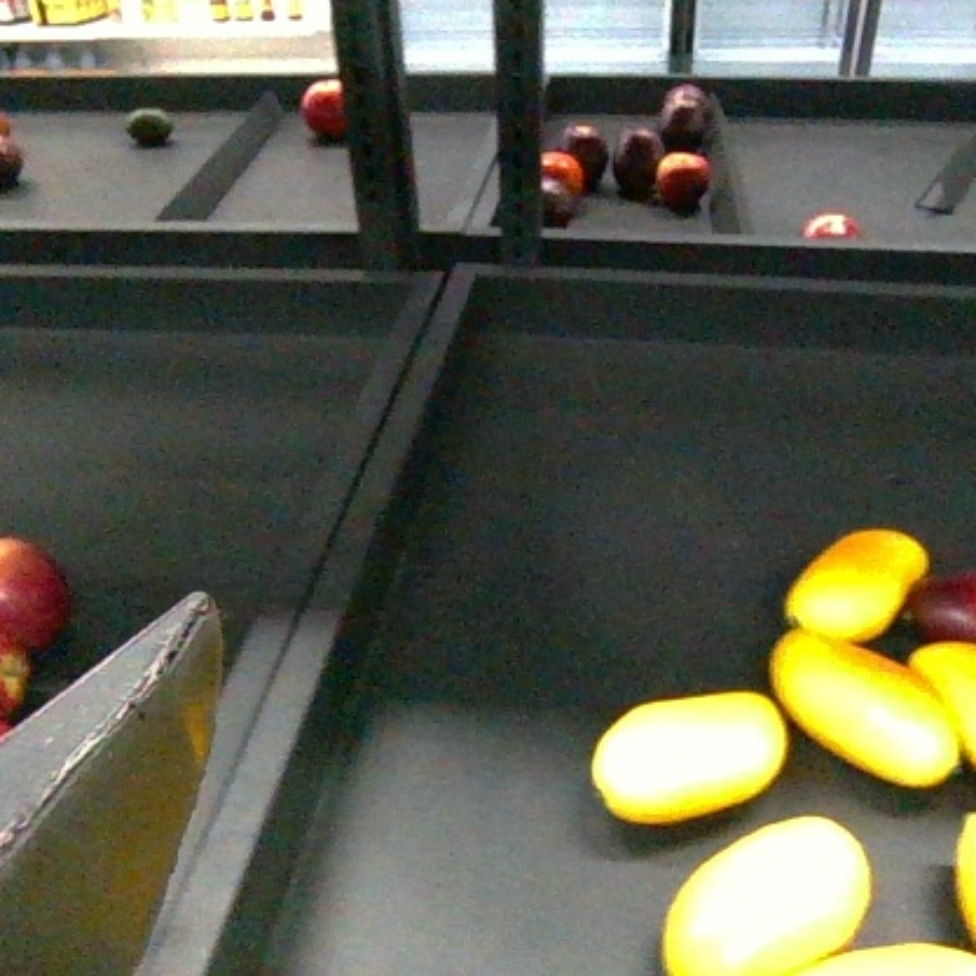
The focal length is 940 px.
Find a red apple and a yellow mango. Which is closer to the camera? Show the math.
Red apple: pixel (5, 588), depth ~ 59.0 cm
Yellow mango: pixel (693, 754), depth ~ 49.3 cm
Comparison: 49.3 < 59.0
Closer to the camera: yellow mango
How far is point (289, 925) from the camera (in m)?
0.472
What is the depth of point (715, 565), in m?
0.694
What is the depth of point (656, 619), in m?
0.646
